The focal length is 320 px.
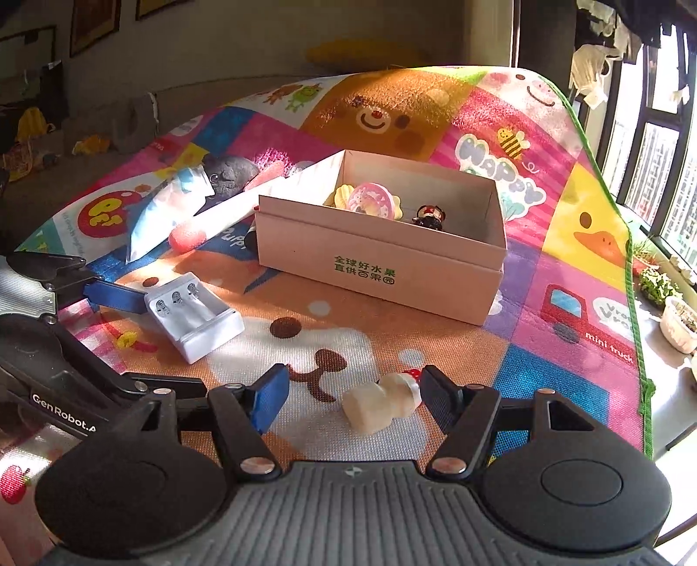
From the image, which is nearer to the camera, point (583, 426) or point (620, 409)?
point (583, 426)

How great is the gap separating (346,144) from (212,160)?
7.40 inches

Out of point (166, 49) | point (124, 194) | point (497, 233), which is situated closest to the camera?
point (497, 233)

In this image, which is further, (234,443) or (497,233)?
(497,233)

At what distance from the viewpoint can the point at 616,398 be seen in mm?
181

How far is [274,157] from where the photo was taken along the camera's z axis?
1.493 ft

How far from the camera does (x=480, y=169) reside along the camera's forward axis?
404 mm

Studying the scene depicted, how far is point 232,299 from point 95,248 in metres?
0.226

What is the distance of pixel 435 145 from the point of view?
0.405 metres

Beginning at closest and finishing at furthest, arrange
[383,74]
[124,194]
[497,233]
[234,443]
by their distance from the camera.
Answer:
[234,443]
[497,233]
[124,194]
[383,74]

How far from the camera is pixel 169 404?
7.5 cm

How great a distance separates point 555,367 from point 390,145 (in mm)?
350

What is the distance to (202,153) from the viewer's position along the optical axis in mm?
477

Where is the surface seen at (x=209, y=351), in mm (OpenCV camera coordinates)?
(-94, 38, 199)

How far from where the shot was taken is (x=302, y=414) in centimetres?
17.2

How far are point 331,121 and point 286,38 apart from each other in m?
0.947

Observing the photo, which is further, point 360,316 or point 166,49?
point 166,49

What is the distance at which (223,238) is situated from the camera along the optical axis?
326 mm

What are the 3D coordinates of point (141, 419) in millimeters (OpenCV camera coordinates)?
(-54, 32, 67)

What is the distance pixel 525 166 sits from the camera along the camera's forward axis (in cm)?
39.6

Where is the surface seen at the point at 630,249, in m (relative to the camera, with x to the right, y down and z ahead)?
(0.413, -0.066, 0.348)

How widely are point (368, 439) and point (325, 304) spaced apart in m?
0.118

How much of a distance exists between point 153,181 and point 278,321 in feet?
1.296
